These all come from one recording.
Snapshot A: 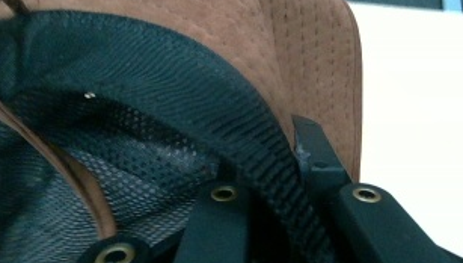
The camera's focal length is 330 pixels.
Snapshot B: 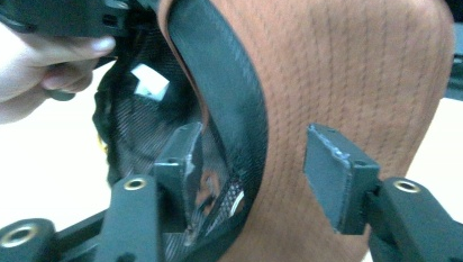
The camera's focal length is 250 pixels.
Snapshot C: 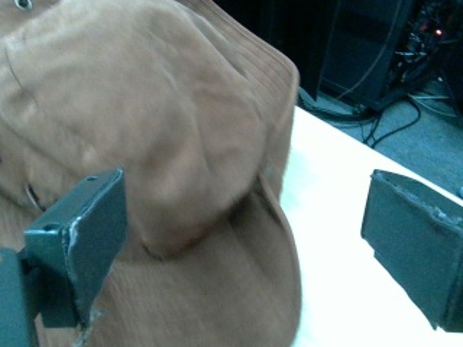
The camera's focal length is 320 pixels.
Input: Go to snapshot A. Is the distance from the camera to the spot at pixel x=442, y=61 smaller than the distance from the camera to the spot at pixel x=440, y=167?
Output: Nope.
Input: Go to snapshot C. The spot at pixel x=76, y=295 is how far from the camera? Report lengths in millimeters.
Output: 66 mm from the camera.
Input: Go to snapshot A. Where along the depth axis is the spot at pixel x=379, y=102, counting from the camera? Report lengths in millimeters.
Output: Somewhere near 286 mm.
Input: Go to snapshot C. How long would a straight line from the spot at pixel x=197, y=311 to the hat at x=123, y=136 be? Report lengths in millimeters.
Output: Best guess: 173 mm.
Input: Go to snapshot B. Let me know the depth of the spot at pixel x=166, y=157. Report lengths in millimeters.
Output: Estimated at 77 mm.
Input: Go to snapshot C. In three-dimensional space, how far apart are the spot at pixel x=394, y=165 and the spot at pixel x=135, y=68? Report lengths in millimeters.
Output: Somewhere around 375 mm.
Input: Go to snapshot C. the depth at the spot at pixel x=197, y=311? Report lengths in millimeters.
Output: About 291 mm.
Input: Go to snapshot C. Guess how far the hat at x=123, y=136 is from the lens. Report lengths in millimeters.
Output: 248 mm or so.
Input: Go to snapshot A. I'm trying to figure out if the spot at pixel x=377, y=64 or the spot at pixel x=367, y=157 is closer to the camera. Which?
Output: Closer: the spot at pixel x=367, y=157
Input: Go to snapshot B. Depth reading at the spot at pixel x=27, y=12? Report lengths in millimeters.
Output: Roughly 133 mm.
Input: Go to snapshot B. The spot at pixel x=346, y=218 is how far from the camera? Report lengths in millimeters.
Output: Close to 76 mm.
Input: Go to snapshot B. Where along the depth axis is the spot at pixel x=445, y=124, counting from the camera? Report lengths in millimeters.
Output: 401 mm or so.
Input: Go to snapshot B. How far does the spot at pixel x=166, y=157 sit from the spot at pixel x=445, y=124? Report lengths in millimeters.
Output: ~494 mm
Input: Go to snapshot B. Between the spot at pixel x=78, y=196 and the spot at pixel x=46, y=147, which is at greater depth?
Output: It would be the spot at pixel x=46, y=147.
